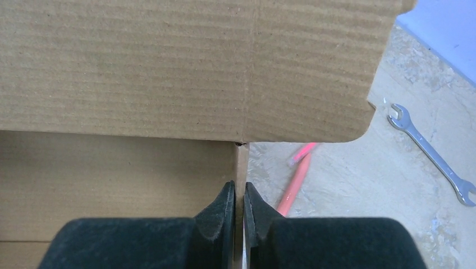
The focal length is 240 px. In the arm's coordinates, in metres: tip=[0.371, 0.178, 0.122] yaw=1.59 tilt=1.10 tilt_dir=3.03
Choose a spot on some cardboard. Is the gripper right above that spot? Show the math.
Cardboard: at (240, 70)
Where the gripper would land: (214, 191)
Error right in the picture ≈ -0.016 m, after correcting for the viewing angle (in raw pixels, the point is right of the landing spot)
Error up in the picture ≈ 0.031 m
Picture right, in the arm's axes = (cos(yaw), sin(yaw)) = (cos(1.59), sin(1.59)) = (-0.019, 1.000)
Picture up, in the arm's axes = (-sin(yaw), cos(yaw)) = (-1.000, -0.019)
Move = error right * picture right + error up * picture up = -0.016 * (-0.019, 1.000) + 0.031 * (-1.000, -0.019) = (-0.031, -0.017) m
Target = tip + move = (0.371, 0.178) + (-0.031, -0.017) = (0.340, 0.161) m
Length of the move = sqrt((-0.031)^2 + (-0.017)^2) = 0.035 m
Lined up (within 0.02 m)? 0.035 >= 0.02, so no
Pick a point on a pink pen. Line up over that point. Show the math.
Pink pen: at (303, 167)
Where the gripper would land: (214, 191)
Error right in the picture ≈ 0.099 m
Error up in the picture ≈ 0.026 m
Picture right, in the arm's axes = (cos(yaw), sin(yaw)) = (cos(1.59), sin(1.59)) = (-0.019, 1.000)
Picture up, in the arm's axes = (-sin(yaw), cos(yaw)) = (-1.000, -0.019)
Move = error right * picture right + error up * picture up = 0.099 * (-0.019, 1.000) + 0.026 * (-1.000, -0.019) = (-0.028, 0.099) m
Target = tip + move = (0.371, 0.178) + (-0.028, 0.099) = (0.343, 0.277) m
Length of the move = sqrt((-0.028)^2 + 0.099^2) = 0.103 m
Lined up already (within 0.02 m)? 0.103 >= 0.02, so no
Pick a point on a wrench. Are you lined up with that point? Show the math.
Wrench: at (402, 123)
Where the gripper would land: (214, 191)
Error right in the picture ≈ 0.255 m
Error up in the picture ≈ 0.093 m
Picture right, in the arm's axes = (cos(yaw), sin(yaw)) = (cos(1.59), sin(1.59)) = (-0.019, 1.000)
Picture up, in the arm's axes = (-sin(yaw), cos(yaw)) = (-1.000, -0.019)
Move = error right * picture right + error up * picture up = 0.255 * (-0.019, 1.000) + 0.093 * (-1.000, -0.019) = (-0.098, 0.253) m
Target = tip + move = (0.371, 0.178) + (-0.098, 0.253) = (0.273, 0.431) m
Length of the move = sqrt((-0.098)^2 + 0.253^2) = 0.271 m
Lined up (within 0.02 m)? 0.271 >= 0.02, so no
